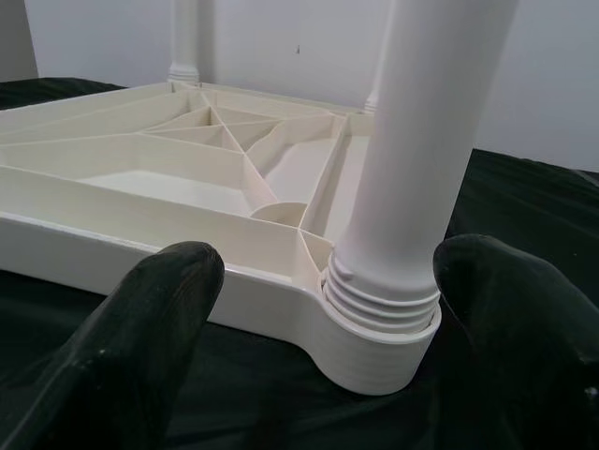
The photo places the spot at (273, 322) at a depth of 18 cm.
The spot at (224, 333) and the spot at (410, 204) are 12 cm apart.
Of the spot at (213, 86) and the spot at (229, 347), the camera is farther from the spot at (213, 86).
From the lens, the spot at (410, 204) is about 13 cm away.
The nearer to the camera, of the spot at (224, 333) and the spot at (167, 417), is the spot at (167, 417).
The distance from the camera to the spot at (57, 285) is 20 cm.
